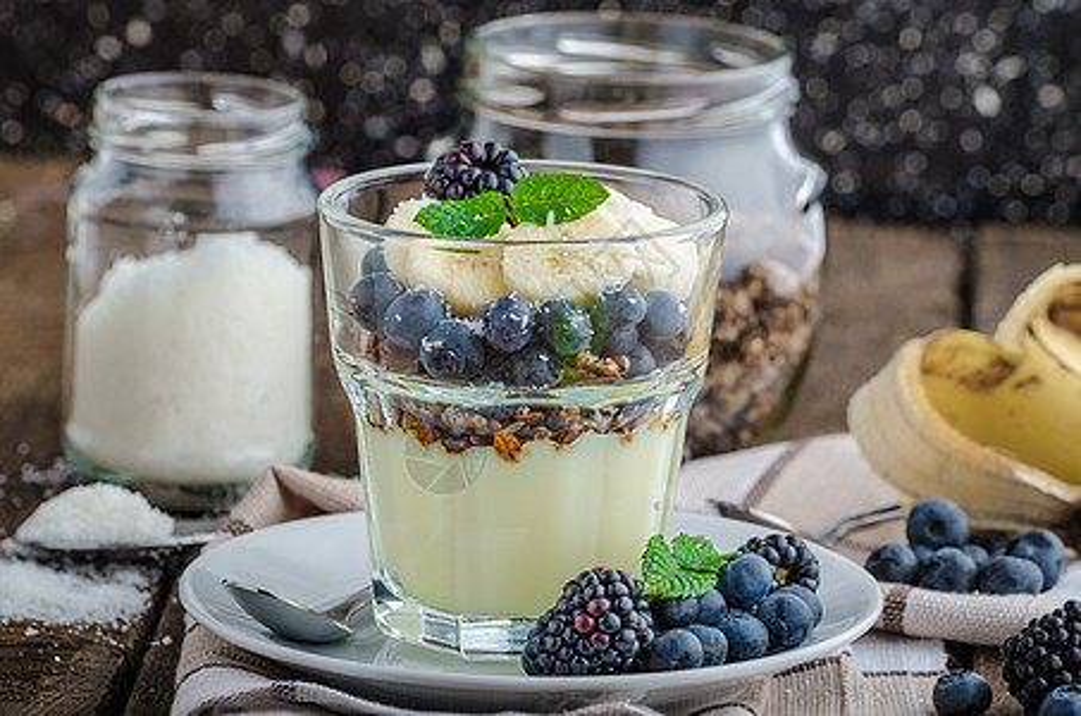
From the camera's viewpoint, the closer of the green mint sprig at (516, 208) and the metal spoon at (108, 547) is the green mint sprig.
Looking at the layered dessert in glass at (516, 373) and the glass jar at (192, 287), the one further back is the glass jar.
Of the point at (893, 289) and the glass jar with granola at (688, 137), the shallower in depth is the glass jar with granola at (688, 137).
